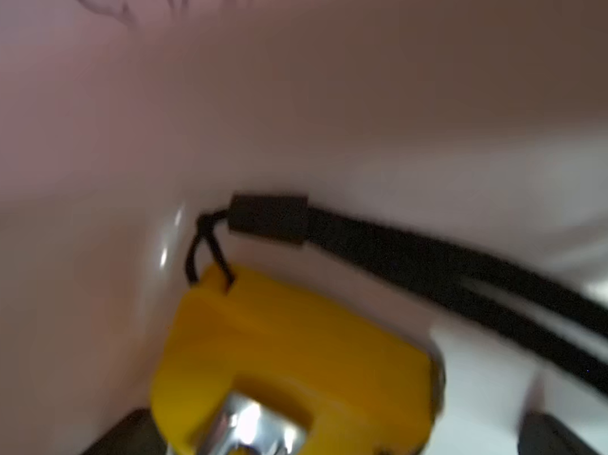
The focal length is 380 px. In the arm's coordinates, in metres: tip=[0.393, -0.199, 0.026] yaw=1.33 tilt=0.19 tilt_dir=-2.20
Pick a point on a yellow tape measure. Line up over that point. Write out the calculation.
Yellow tape measure: pixel (290, 380)
Going straight down, the gripper lands at: (350, 430)
Offset right in the picture ≈ -0.009 m
Offset up in the picture ≈ 0.028 m
Picture right, in the arm's axes = (cos(yaw), sin(yaw)) = (cos(1.33), sin(1.33)) = (0.238, 0.971)
Picture up, in the arm's axes = (-sin(yaw), cos(yaw)) = (-0.971, 0.238)
Move = offset right × picture right + offset up × picture up = -0.009 × (0.238, 0.971) + 0.028 × (-0.971, 0.238) = (-0.029, -0.002) m
Goal = tip + move = (0.393, -0.199) + (-0.029, -0.002) = (0.364, -0.201) m
Length of the move = √((-0.029)² + (-0.002)²) = 0.029 m
Lined up before moving (within 0.02 m)? 0.029 ≥ 0.02, so no
